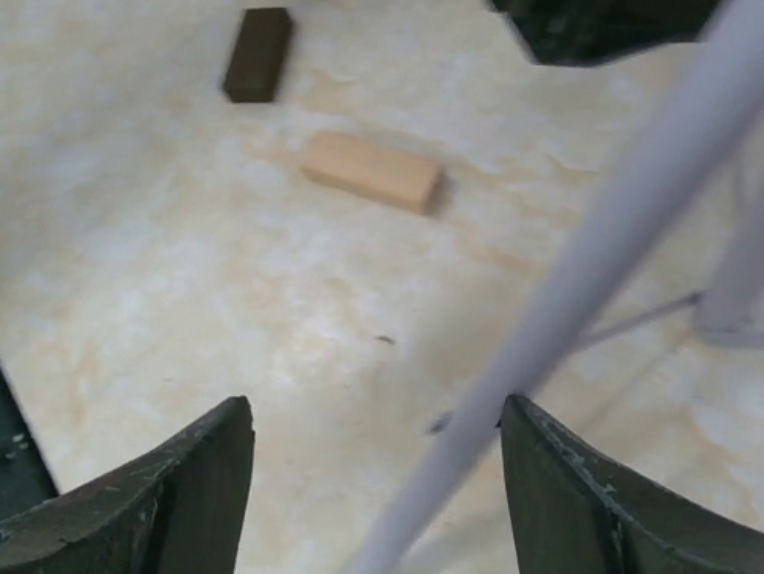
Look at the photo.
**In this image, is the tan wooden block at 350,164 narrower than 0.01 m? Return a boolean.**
False

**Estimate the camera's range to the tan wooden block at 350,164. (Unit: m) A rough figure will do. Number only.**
0.36

